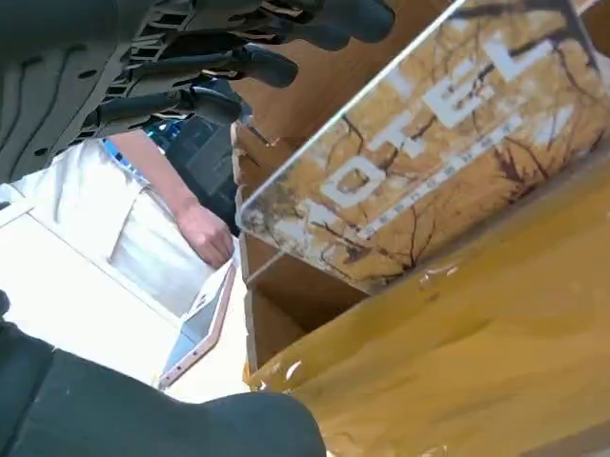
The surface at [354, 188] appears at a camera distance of 77 mm.
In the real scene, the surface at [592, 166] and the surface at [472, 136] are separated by 25 mm, point to point.
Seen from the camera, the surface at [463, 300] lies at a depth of 90 mm.
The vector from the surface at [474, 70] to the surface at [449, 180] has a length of 21 mm.
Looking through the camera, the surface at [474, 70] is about 65 mm away.
